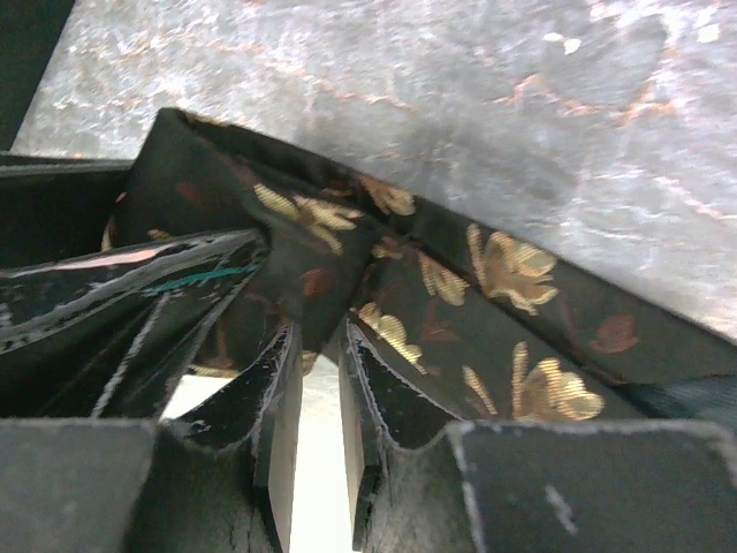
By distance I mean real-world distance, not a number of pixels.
Going straight from point 699,255 to point 293,273 covers 11.2cm.
A string stretched from point 29,76 to point 561,411 would measure 30.0cm.
The z-distance from the camera to point 293,273 is 15.0cm.
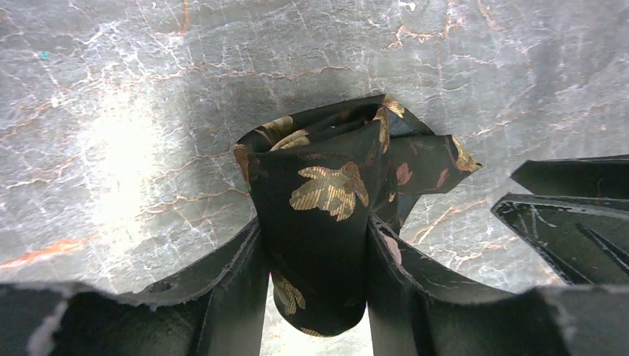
Going straight from point 327,314 to point 90,53 covers 14.2cm.
A string stretched from point 475,58 to point 97,242 would measure 22.6cm.
The z-distance from the camera to point 565,16 is 21.4cm.
